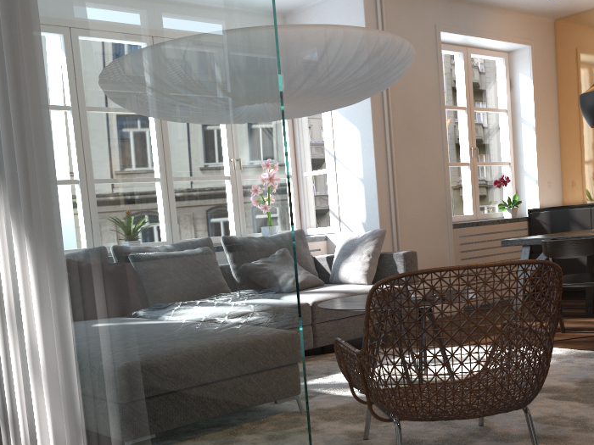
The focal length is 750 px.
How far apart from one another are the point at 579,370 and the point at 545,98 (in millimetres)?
4594

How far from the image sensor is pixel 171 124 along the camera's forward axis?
2107 mm

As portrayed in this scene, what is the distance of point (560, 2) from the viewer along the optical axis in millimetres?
7450

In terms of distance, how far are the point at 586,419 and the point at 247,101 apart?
2.06m

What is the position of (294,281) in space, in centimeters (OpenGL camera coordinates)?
(-1, -14, -176)

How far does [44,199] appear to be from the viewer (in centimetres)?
250

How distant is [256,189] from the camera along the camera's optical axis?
1.85m

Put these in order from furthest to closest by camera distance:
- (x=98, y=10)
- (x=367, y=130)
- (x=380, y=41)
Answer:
(x=367, y=130) → (x=380, y=41) → (x=98, y=10)

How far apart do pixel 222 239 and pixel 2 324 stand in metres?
1.41

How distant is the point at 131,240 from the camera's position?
7.61ft

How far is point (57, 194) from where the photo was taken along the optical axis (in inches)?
99.3

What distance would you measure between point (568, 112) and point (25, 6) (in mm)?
6621

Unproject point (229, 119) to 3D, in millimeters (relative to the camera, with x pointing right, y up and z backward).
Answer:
(-170, 256, -1909)

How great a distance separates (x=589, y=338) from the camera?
4.97 meters

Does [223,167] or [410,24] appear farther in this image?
[410,24]

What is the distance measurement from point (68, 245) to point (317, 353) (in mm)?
2893

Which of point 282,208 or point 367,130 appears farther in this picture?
point 367,130

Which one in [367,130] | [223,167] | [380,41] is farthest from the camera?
[367,130]

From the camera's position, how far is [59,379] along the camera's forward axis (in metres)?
2.47

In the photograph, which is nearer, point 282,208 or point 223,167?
point 282,208

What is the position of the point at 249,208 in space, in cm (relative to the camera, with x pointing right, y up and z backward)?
(-12, 3, -187)

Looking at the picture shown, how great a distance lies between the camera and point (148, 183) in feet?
7.30

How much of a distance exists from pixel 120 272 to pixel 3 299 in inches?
32.0
